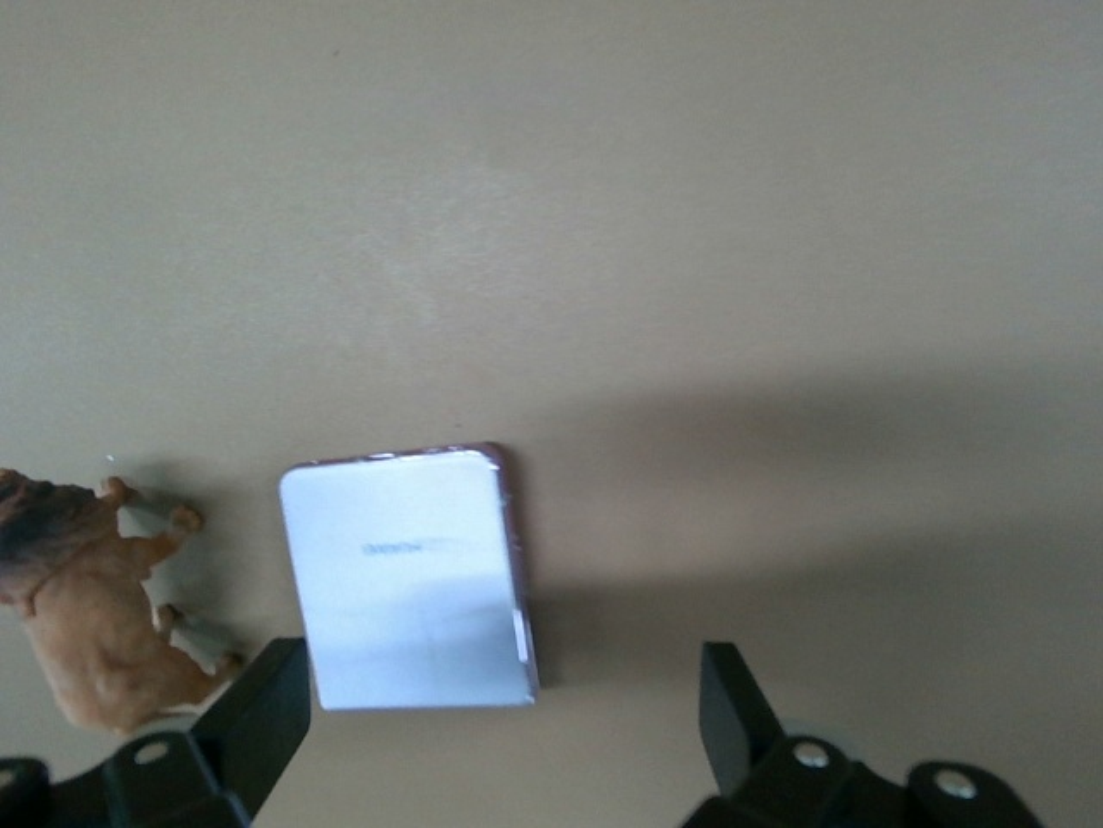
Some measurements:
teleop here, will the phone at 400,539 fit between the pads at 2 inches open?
No
